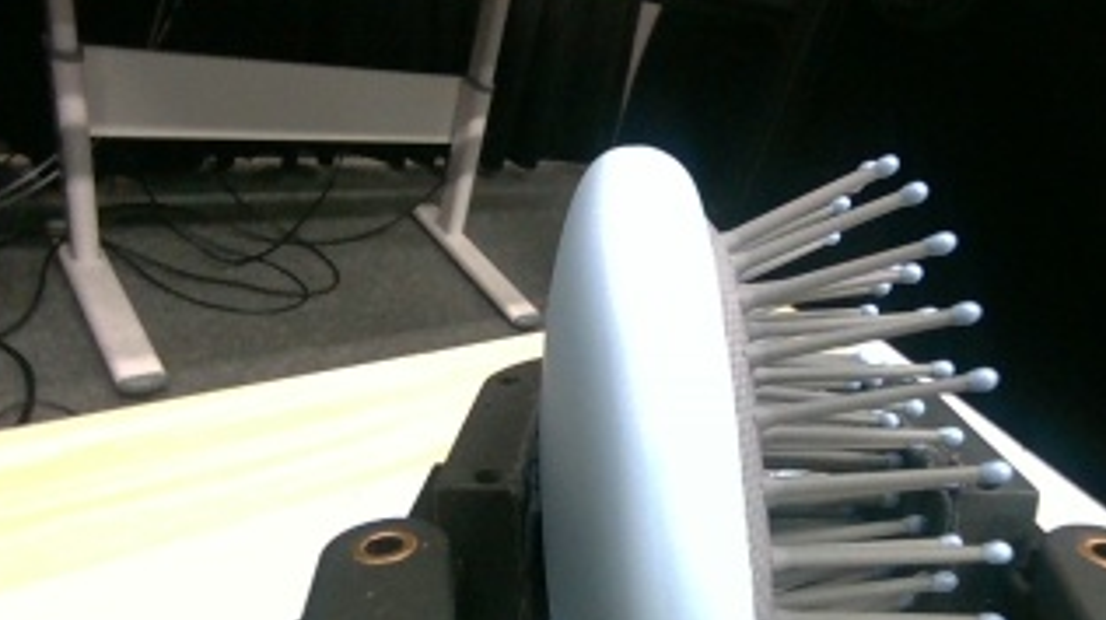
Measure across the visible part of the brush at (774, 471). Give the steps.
Actual size: about 4.9 cm
Edge pixels: (544, 471), (1009, 471)
Size in pixels = 1009 - 544 = 465 px
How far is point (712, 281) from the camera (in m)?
0.077
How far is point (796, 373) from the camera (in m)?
0.091
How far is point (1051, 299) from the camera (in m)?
1.196
